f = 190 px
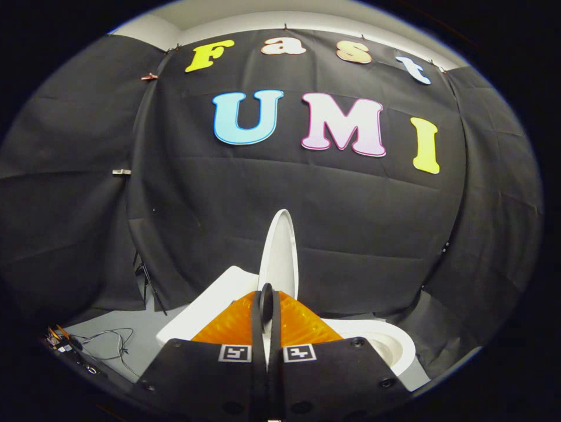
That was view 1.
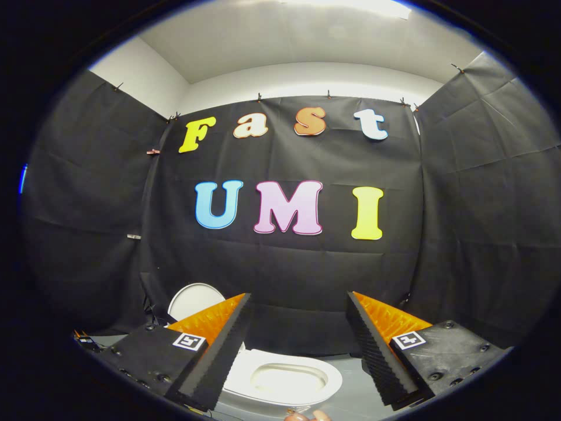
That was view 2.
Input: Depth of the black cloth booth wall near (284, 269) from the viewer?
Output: 38 in
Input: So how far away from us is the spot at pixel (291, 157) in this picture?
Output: 41 in
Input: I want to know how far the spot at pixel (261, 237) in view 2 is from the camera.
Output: 40 in
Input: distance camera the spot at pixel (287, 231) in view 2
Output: 39 in
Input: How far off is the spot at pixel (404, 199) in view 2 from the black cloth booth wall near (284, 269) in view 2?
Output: 30 in
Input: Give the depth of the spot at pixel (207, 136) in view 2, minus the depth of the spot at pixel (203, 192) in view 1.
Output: 13 in
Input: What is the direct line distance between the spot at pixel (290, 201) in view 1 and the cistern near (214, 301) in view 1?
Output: 22 in
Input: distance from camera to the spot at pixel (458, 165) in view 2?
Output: 22 in
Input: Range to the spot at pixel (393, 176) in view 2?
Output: 34 in
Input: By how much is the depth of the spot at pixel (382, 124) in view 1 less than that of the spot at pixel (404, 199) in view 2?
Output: 6 in
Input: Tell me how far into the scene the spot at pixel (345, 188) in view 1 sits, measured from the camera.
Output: 31 in
